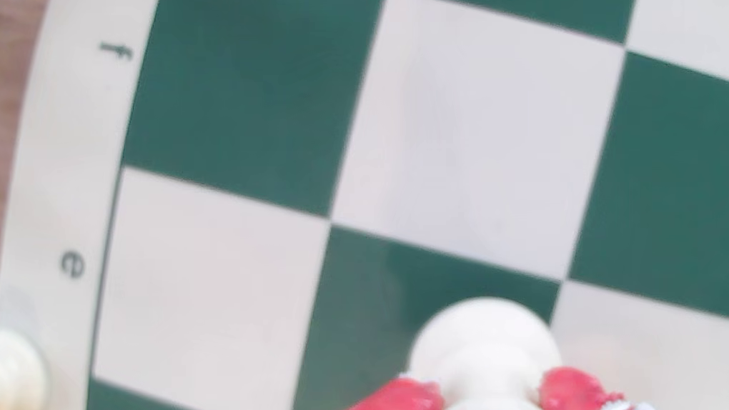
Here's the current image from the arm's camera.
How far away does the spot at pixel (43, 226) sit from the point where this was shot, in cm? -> 14.5
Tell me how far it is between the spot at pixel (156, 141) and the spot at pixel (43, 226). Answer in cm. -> 2.7
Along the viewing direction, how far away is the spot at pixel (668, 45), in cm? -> 12.8
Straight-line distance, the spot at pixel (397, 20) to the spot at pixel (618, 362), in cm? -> 6.4
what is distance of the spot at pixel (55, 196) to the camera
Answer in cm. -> 14.4
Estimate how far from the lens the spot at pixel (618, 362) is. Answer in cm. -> 13.4
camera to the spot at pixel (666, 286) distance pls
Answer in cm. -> 13.2
